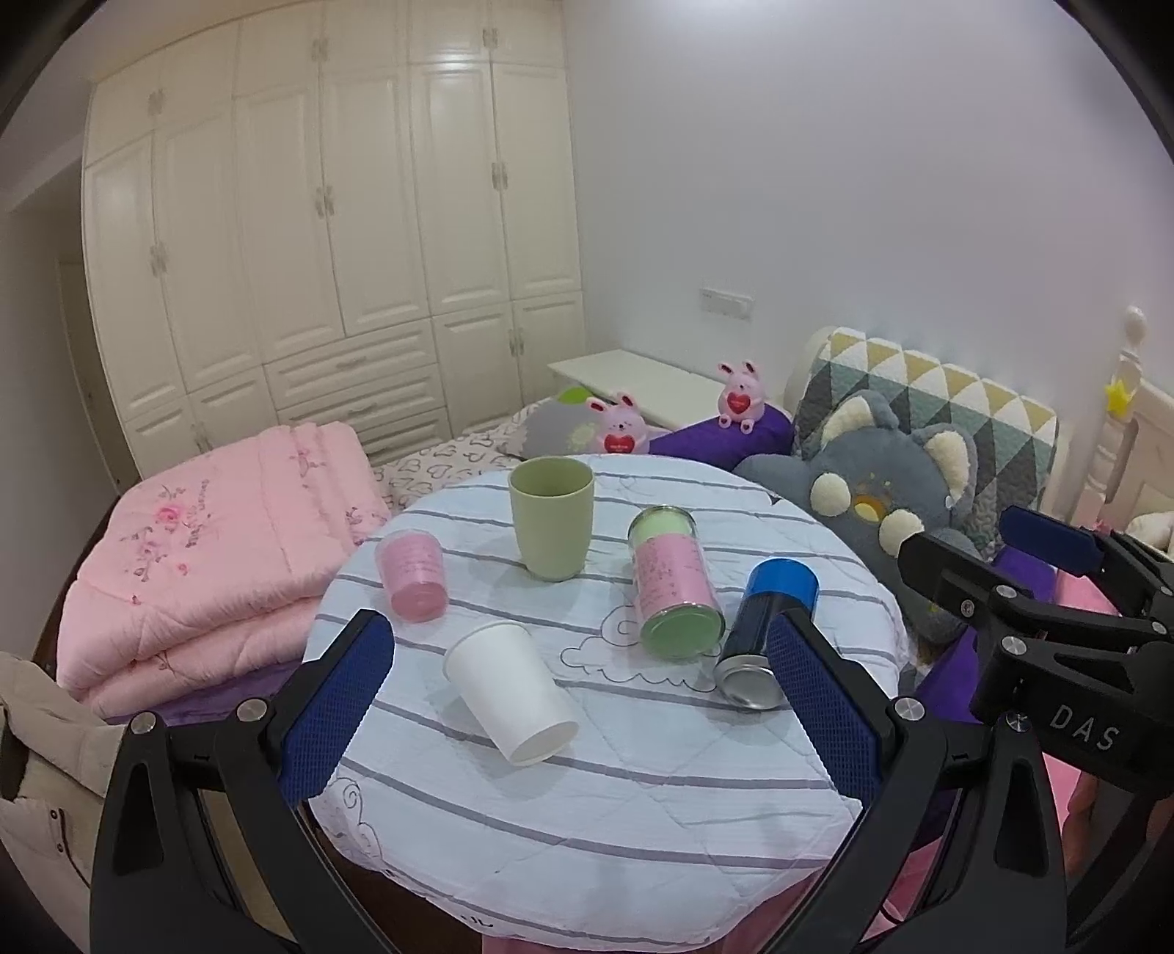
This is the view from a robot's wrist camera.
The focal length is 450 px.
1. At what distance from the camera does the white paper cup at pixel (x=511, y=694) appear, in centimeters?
26.3
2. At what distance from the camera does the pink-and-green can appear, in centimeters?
33.0
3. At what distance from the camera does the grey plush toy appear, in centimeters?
74.8
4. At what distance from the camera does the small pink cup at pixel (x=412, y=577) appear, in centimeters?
37.2
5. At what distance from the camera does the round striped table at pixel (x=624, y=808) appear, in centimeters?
23.4
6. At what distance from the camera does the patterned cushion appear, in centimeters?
73.3
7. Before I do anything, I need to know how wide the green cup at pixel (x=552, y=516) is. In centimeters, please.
7.2
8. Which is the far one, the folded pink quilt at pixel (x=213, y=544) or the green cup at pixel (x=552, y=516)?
folded pink quilt
